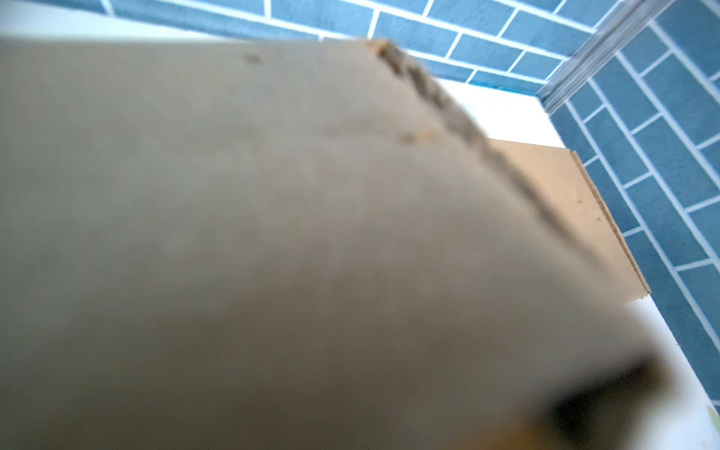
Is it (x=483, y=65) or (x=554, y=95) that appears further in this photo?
(x=554, y=95)

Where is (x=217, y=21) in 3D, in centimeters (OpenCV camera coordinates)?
(-16.9, -22.8, 28.8)

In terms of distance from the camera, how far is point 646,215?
37.6 cm

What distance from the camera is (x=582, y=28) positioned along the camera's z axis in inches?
15.16

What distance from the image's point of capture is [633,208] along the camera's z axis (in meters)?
0.389

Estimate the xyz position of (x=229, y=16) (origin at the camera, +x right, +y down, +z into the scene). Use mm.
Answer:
(-155, -232, 287)

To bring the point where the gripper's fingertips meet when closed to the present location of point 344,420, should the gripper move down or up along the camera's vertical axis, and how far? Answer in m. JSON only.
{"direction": "down", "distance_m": 0.019}

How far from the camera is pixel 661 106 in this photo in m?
0.356

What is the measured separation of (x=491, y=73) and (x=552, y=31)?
8.7cm

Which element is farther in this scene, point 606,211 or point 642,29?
point 642,29

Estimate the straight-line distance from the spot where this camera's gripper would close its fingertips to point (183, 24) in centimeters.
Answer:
38.8

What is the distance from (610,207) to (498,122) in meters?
0.239

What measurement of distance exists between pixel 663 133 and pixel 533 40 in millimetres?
218

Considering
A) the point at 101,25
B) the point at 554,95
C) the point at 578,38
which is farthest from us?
the point at 554,95

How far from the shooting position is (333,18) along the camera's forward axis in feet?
1.013

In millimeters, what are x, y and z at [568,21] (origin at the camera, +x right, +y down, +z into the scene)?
(294, -293, 371)

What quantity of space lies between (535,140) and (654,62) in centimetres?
18.0

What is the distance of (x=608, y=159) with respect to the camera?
41.4cm

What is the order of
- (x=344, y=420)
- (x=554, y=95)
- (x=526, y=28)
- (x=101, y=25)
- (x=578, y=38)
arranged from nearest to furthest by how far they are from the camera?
(x=344, y=420)
(x=101, y=25)
(x=526, y=28)
(x=578, y=38)
(x=554, y=95)

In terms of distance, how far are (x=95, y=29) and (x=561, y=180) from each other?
0.472 meters

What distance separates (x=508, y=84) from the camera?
450 millimetres

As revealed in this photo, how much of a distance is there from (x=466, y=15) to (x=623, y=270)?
0.336m

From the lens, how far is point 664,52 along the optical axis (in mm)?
352

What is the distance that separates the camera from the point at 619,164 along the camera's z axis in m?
0.402

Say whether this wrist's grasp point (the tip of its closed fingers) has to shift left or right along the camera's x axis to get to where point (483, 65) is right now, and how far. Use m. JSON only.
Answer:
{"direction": "right", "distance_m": 0.189}

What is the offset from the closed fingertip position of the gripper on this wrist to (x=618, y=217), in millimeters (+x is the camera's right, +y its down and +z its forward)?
(405, -78, 312)
